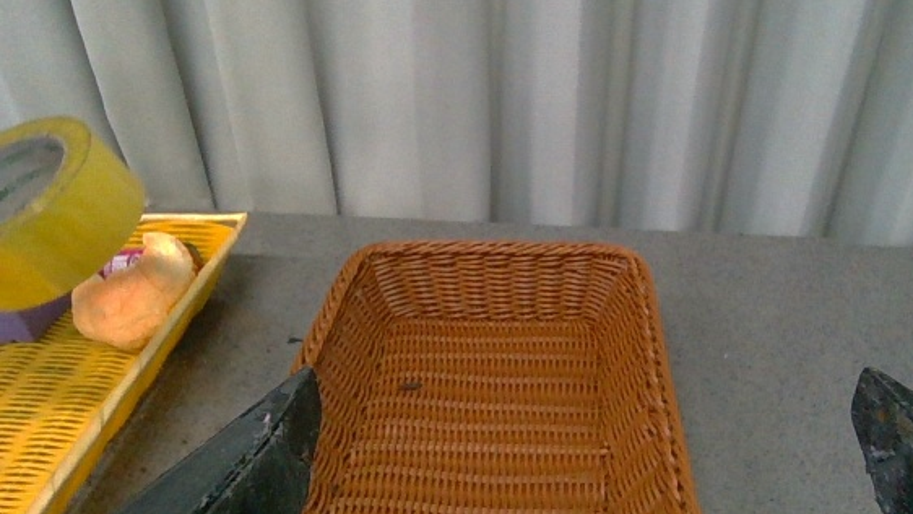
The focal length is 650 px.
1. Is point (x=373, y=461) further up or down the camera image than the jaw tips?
Down.
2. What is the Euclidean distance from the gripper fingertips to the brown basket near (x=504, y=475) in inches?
Around 13.4 inches.
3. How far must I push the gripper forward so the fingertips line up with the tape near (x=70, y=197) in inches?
Around 10.7 inches.
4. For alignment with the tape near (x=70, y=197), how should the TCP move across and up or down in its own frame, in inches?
Left: 11.1 inches and down: 4.1 inches.
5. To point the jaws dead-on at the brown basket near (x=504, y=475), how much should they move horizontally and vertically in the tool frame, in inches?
Left: 0.8 inches and down: 10.6 inches.
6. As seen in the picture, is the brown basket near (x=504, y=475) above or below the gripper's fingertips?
Below.
